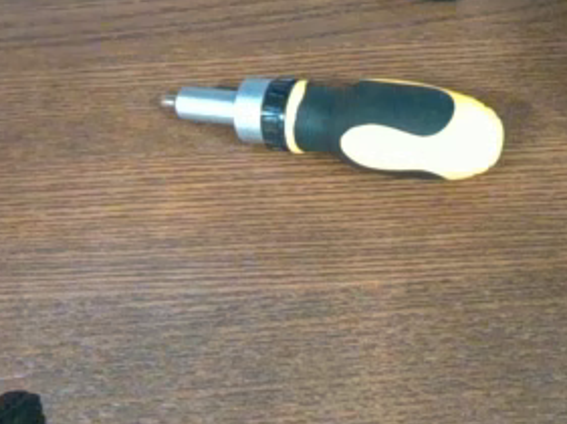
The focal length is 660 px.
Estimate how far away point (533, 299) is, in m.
0.20
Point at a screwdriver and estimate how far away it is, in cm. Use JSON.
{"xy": [410, 130], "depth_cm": 19.6}
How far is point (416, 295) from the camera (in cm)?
20.2
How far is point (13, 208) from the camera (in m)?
0.23
